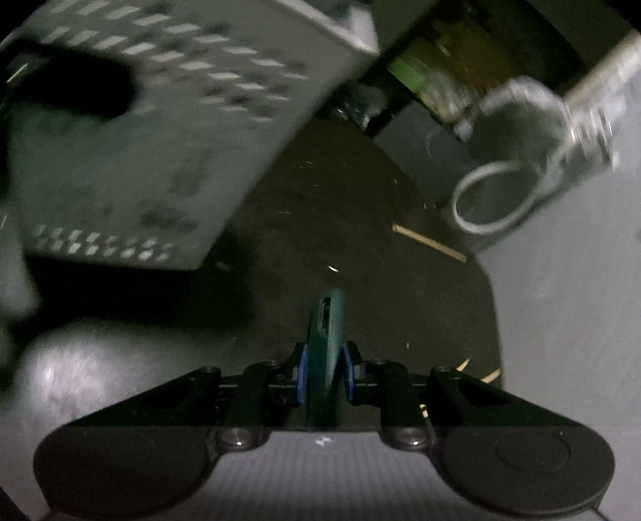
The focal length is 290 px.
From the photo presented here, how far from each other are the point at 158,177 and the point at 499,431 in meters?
0.134

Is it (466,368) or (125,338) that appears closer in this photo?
(125,338)

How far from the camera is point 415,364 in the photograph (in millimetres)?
245

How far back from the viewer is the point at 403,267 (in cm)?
33.1

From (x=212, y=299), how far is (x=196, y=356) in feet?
0.117

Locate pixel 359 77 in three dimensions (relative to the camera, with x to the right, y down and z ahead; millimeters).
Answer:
(241, -1372, 1693)

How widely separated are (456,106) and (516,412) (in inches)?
83.92

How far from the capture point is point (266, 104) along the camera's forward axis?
3.46 inches

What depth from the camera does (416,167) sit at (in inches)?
43.20

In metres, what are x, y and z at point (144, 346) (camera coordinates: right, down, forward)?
(-0.084, 0.032, 0.118)

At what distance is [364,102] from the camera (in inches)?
63.03

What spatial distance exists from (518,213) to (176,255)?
78.8 cm

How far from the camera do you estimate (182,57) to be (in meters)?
0.062

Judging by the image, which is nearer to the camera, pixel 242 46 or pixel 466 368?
pixel 242 46

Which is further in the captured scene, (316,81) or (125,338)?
(125,338)

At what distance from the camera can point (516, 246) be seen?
2.046 ft

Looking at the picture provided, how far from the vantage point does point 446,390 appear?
0.075 metres
